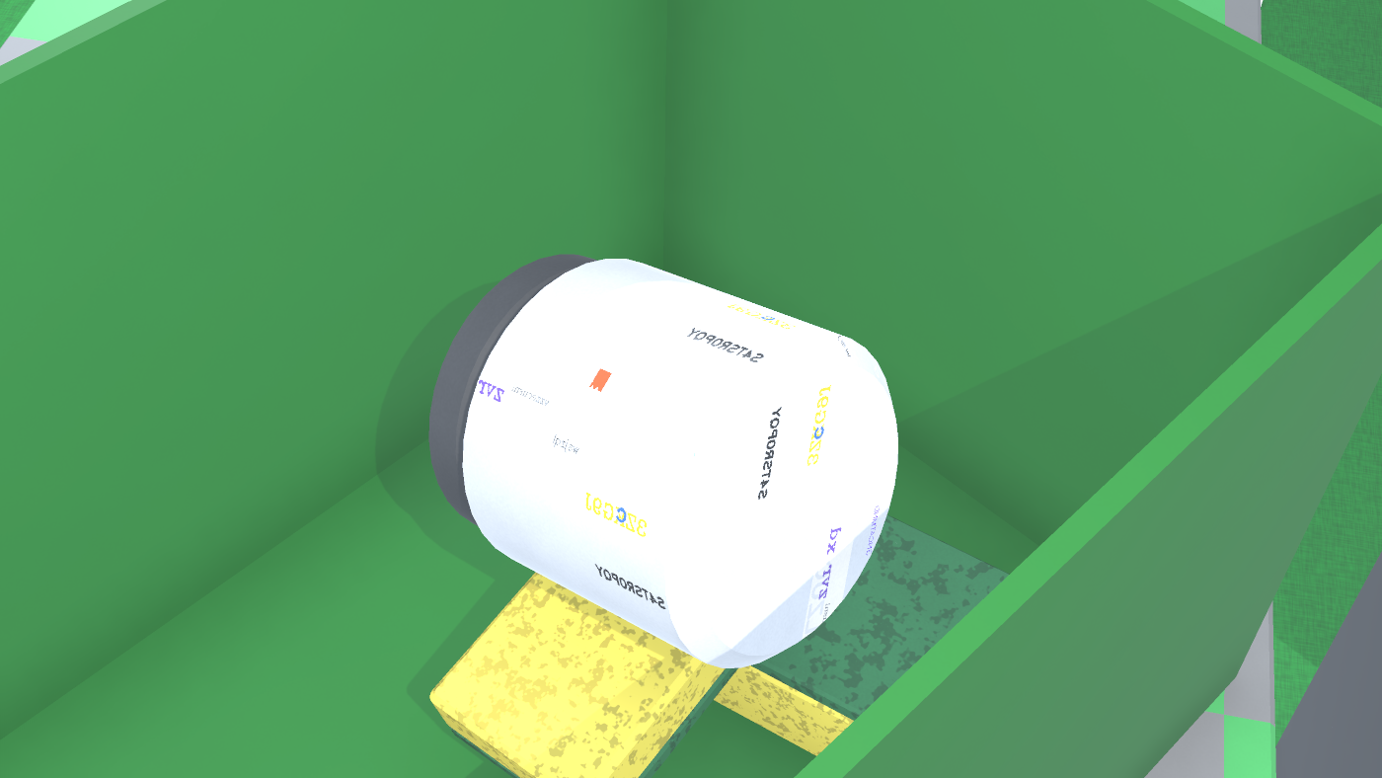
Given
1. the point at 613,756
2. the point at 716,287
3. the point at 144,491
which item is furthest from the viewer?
the point at 716,287

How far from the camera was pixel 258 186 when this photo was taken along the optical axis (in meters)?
0.489

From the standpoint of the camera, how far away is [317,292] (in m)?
0.532

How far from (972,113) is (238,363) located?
0.226 metres

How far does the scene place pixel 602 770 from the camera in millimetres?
477

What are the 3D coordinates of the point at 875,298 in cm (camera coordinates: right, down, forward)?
(6.1, -3.0, 58.7)

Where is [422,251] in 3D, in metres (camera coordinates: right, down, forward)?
(-0.085, -0.043, 0.559)

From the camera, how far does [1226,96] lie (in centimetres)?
43.6

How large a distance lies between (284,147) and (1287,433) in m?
0.273

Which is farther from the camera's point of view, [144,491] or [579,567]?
[144,491]

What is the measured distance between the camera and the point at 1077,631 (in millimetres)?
365

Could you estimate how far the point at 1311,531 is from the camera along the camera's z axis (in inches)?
60.24

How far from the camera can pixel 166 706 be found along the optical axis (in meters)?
0.549

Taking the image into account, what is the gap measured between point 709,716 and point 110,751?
183 mm

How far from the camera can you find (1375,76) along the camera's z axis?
1.938m

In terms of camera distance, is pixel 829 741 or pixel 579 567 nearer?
pixel 579 567

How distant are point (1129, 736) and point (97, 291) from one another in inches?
11.85
